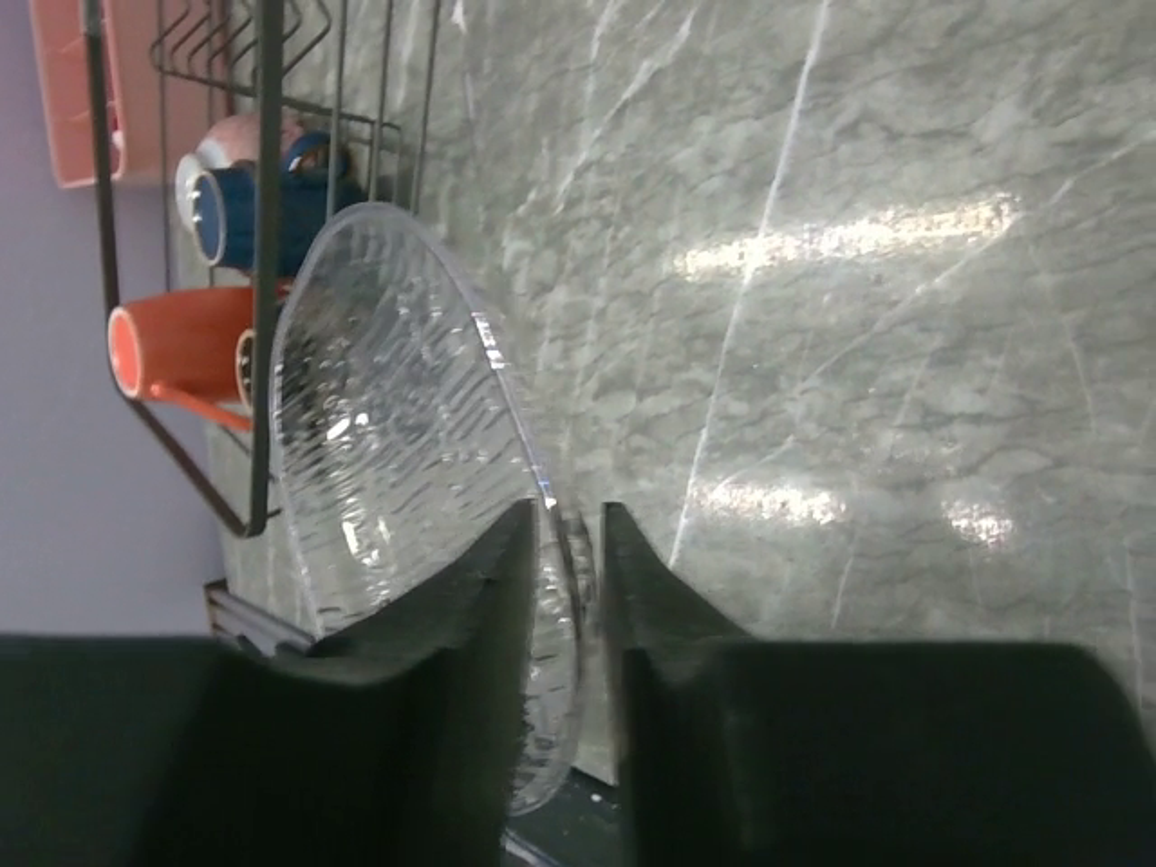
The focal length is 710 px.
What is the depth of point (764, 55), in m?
0.26
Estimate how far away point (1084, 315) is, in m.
0.20
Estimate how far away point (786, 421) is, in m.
0.28
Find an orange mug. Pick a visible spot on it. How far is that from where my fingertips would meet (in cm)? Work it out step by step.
Where the fingertips would meet: pixel (565, 518), depth ≈ 14.9 cm
Orange mug: pixel (174, 338), depth ≈ 43.9 cm
Forward = object depth - fingertip depth = 43.9 - 14.9 = 29.0 cm
Right of the fingertips ≈ -25.4 cm
Down from the fingertips ≈ -7.5 cm
Distance = √(forward² + right² + down²) = √(29.0² + (-25.4)² + (-7.5)²) = 39.3 cm
